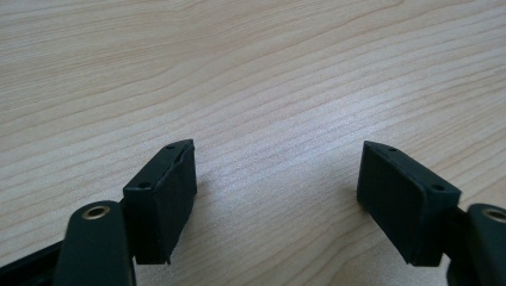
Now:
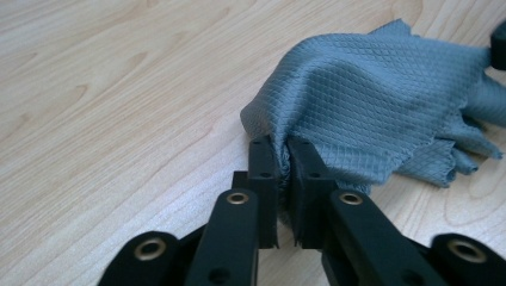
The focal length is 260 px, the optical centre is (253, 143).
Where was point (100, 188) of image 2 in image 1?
[300, 20]
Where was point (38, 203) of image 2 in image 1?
[245, 18]
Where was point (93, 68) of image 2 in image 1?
out of view
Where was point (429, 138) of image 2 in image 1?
out of view
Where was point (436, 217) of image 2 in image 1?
out of view
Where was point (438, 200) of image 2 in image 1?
out of view
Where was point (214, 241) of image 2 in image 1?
on the gripper
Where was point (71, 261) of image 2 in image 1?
[280, 60]
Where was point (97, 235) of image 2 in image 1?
[302, 49]
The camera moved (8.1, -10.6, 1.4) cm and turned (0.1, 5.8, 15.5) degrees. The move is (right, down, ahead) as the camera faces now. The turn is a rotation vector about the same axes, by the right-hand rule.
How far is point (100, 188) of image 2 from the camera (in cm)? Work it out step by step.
Match in image 1: (300, 20)
Lens distortion: small
Without the rotation = (300, 20) rotated by (-0.1, -5.8, -15.5) degrees = (239, 17)
Parallax in y = 17 − 188 = -171 px
Pixels from centre = 17 − 143 = -126 px
Depth = (focal length × move down − pixels from centre × move ahead) ÷ parallax = (260 × (-10.6) − (-126) × 1.4) ÷ (-171) = (-2756 − (-176.4)) ÷ (-171) = -2579.6 ÷ (-171) = 15.1 cm
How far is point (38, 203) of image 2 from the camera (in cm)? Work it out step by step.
Match in image 1: (245, 18)
Lens distortion: small
Without the rotation = (245, 18) rotated by (-0.1, -5.8, -15.5) degrees = (185, 27)
Parallax in y = 27 − 203 = -176 px
Pixels from centre = 27 − 143 = -116 px
Depth = (focal length × move down − pixels from centre × move ahead) ÷ parallax = (260 × (-10.6) − (-116) × 1.4) ÷ (-176) = (-2756 − (-162.4)) ÷ (-176) = -2593.6 ÷ (-176) = 14.7 cm
